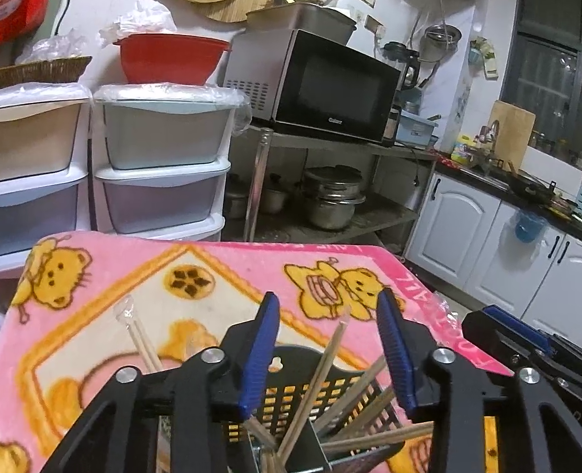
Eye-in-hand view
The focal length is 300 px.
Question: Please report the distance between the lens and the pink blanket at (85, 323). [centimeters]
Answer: 33.3 centimeters.

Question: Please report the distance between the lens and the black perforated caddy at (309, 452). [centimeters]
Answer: 18.1 centimeters.

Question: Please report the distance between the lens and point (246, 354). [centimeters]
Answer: 8.5 centimeters.

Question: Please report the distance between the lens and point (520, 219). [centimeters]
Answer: 112.5 centimeters.

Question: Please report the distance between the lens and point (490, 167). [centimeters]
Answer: 155.1 centimeters.

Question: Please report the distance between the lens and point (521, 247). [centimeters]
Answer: 119.6 centimeters.

